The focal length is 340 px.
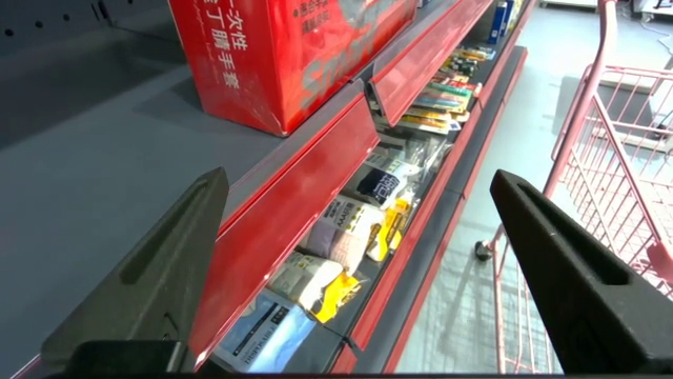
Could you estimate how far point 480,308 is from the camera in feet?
3.759

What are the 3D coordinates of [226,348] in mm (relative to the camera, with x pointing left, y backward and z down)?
(158, -510, 225)

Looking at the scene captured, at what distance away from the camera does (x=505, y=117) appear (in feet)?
6.256

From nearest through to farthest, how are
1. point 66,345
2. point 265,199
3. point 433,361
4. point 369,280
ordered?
point 66,345, point 265,199, point 369,280, point 433,361

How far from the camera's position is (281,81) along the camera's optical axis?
0.176 meters

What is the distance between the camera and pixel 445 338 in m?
1.075

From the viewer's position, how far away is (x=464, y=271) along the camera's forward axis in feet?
4.070

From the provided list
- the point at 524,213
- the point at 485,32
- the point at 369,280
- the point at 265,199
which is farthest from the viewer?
the point at 485,32

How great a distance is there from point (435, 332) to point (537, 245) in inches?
43.27

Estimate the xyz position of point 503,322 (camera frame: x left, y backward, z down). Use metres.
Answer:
(-0.528, -1.095, 0.402)

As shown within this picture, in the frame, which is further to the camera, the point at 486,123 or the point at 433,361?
the point at 486,123

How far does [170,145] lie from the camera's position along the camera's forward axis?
0.202m

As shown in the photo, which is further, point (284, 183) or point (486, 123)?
point (486, 123)

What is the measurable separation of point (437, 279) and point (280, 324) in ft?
2.690

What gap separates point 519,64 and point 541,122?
48.4 cm

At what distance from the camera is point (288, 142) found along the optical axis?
0.196 m

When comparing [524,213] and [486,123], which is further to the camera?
[486,123]

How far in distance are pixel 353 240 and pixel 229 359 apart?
26.5 centimetres

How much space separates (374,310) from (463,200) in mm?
871

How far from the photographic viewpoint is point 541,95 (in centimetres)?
209.1

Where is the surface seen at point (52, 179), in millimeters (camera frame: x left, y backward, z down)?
(149, -184, -8)

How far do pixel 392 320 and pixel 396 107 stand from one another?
828mm

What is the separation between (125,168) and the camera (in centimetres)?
18.9
